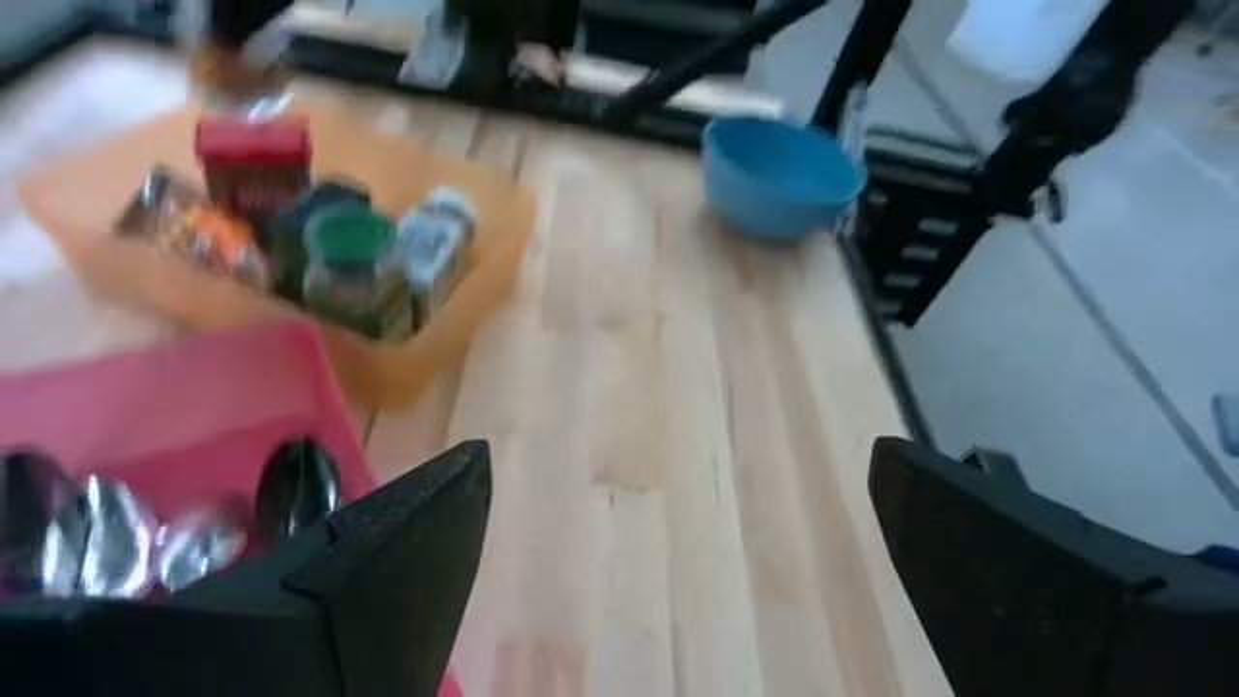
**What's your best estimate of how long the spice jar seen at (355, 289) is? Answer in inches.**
Roughly 2.5 inches.

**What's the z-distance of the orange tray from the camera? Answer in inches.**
That's 14.9 inches.

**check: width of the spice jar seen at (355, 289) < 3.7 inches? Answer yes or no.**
yes

